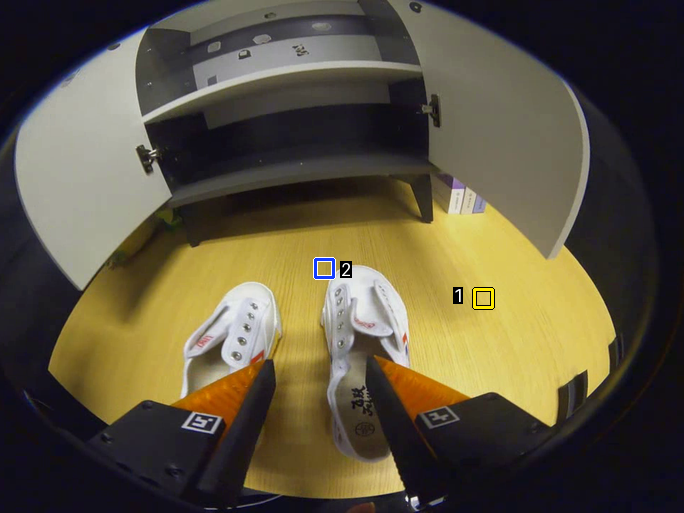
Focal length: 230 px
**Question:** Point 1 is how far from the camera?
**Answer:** That's 268 mm.

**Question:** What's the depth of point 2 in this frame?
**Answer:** 336 mm.

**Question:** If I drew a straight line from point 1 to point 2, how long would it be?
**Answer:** 238 mm

